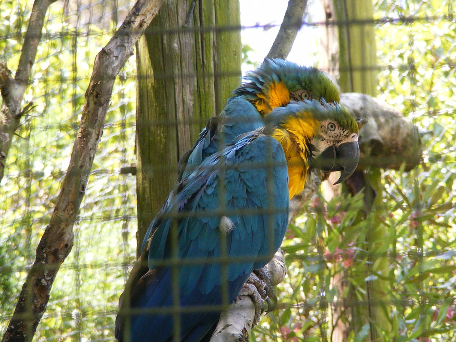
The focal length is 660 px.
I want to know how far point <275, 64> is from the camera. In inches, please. 35.9 in
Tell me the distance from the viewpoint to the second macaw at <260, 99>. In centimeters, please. 89.9 cm
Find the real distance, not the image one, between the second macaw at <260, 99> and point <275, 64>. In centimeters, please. 5.6 cm
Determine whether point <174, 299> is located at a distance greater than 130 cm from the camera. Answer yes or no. No
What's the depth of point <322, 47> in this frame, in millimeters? 1073 mm
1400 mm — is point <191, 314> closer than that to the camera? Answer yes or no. Yes
